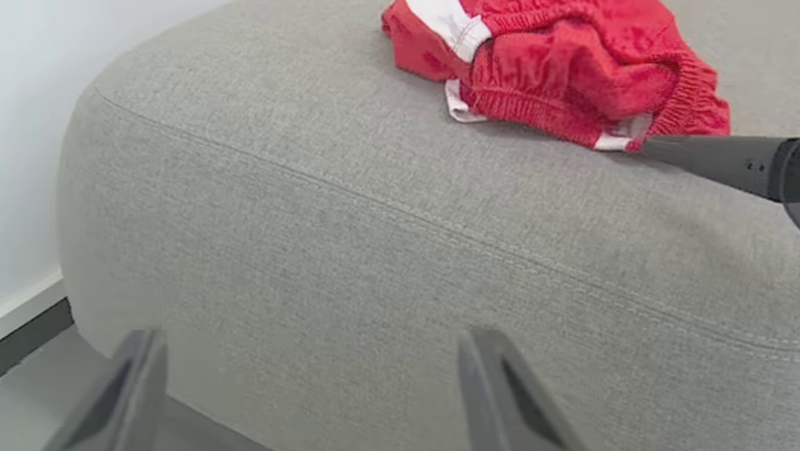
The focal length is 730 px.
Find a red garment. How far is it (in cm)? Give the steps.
Location: (545, 38)
Edges: (389, 6), (716, 77)
Size in the image = √((716 − 389)² + (77 − 6)²) = 335 px
Real size ≈ 19.9 cm
Distance from the camera = focal length × real size / size in the image = 730 × 19.9 / 335 = 43.4 cm
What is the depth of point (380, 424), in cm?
45.4
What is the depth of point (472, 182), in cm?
41.1
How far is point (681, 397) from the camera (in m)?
0.363
